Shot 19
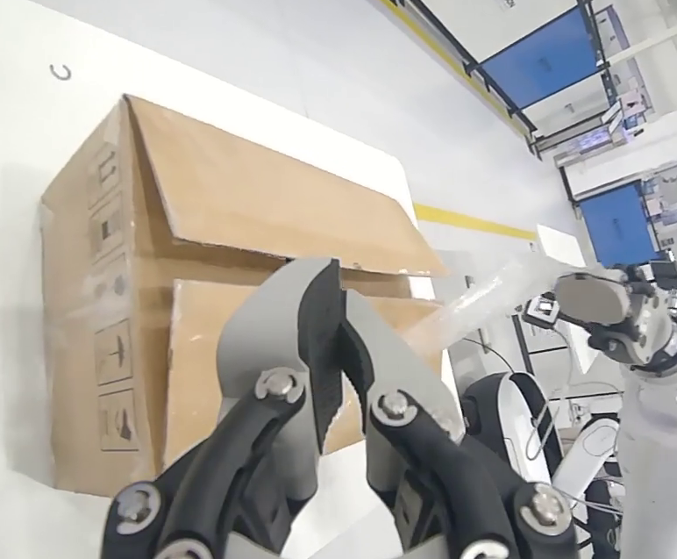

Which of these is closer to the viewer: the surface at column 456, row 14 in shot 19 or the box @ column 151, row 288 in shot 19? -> the box @ column 151, row 288 in shot 19
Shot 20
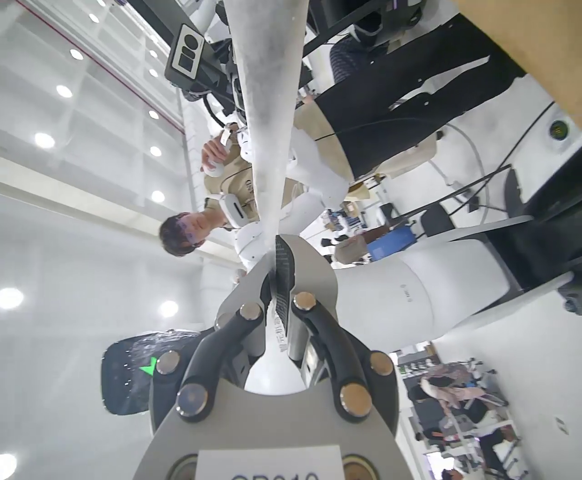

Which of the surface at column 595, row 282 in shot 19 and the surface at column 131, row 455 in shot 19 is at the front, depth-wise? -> the surface at column 131, row 455 in shot 19
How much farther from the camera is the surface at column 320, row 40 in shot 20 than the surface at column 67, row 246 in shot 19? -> 33.1 centimeters
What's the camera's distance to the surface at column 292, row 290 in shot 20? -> 9.0 centimeters
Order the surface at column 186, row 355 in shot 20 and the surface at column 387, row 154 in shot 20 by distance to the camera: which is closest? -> the surface at column 186, row 355 in shot 20
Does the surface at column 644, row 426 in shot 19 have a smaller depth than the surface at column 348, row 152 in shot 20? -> yes
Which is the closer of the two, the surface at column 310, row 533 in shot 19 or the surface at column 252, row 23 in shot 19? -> the surface at column 310, row 533 in shot 19
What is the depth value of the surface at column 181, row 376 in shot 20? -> 6.5 centimeters
